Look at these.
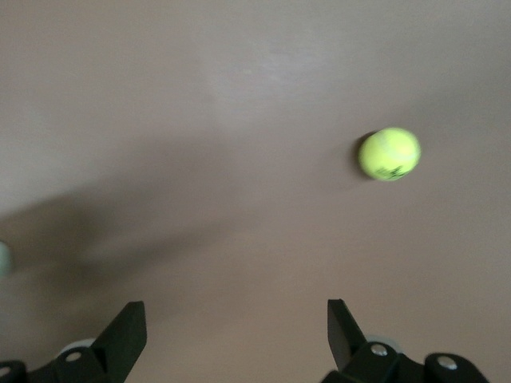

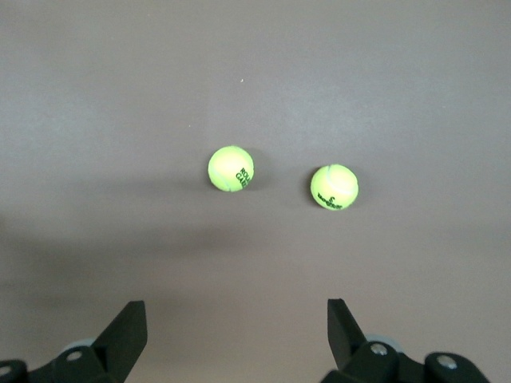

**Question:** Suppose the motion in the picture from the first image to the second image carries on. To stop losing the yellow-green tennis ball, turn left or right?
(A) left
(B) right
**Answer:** A

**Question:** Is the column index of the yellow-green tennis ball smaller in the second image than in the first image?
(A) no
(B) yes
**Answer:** B

